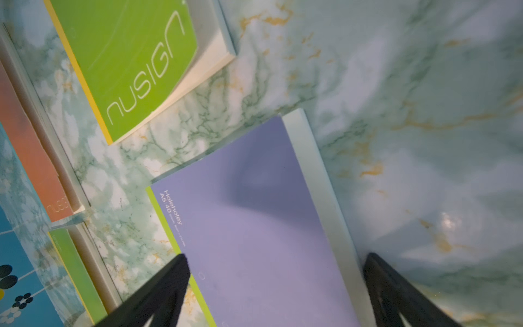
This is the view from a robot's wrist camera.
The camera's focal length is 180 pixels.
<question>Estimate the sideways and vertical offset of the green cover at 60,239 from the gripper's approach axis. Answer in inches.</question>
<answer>The in-plane displacement from the gripper axis to the green cover at 60,239 amounts to 12 in to the left and 5 in down.</answer>
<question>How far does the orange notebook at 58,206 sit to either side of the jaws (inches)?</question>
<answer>Roughly 10 in to the left for the orange notebook at 58,206.</answer>
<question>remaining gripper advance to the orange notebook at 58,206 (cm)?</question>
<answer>Around 12 cm to go.</answer>
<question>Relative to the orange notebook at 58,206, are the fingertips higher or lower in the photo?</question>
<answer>The fingertips are lower in the photo.</answer>
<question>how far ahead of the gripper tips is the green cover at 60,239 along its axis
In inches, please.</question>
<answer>5 in.</answer>
